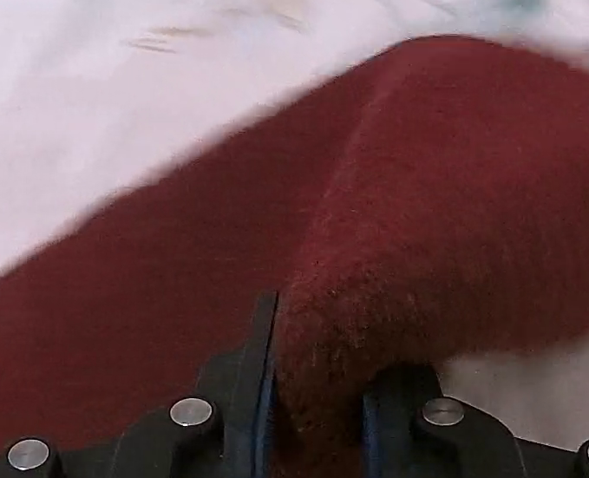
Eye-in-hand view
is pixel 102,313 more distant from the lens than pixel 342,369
Yes
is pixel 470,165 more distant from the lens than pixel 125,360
No
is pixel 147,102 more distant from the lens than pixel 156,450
Yes
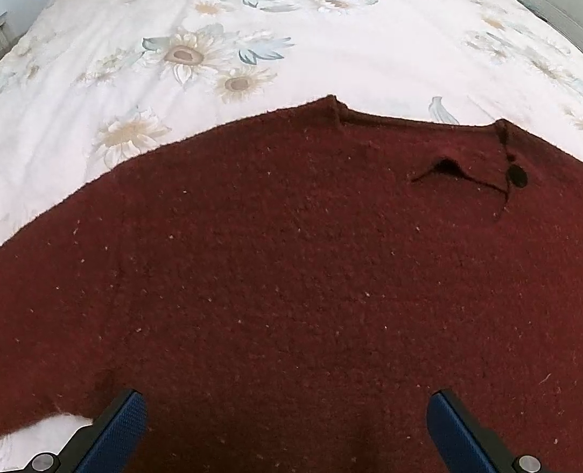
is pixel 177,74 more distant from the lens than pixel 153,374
Yes
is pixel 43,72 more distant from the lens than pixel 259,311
Yes
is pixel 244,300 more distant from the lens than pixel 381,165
No
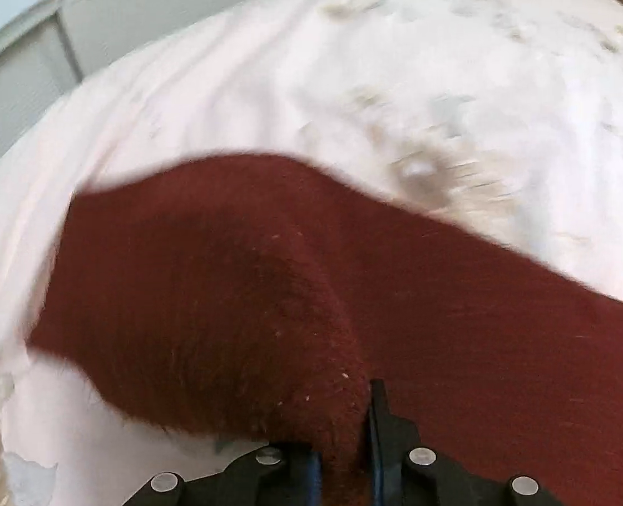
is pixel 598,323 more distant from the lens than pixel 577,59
No
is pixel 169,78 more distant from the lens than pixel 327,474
Yes
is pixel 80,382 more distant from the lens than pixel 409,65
No
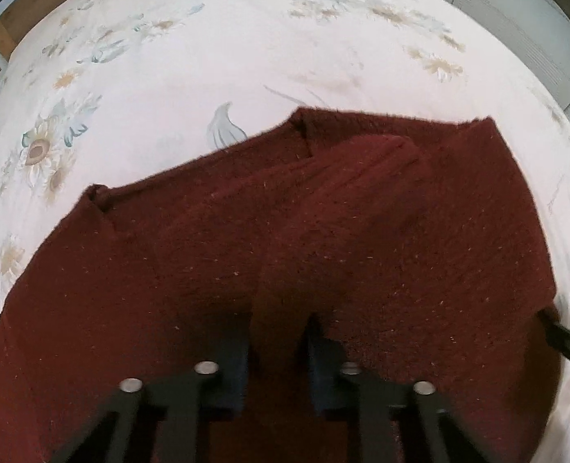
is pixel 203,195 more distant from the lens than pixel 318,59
No
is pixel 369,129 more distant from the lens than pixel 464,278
Yes
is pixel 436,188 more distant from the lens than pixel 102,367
Yes
